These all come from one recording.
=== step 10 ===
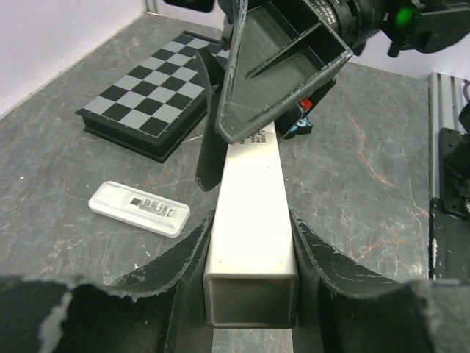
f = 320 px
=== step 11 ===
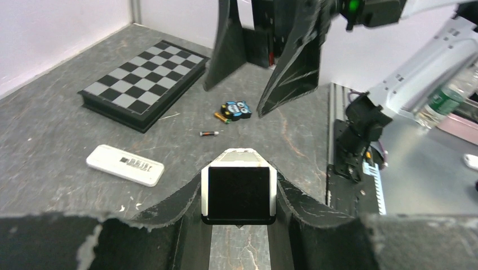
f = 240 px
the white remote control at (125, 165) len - 5.2in
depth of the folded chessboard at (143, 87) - 22.1in
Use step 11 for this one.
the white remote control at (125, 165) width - 1.8in
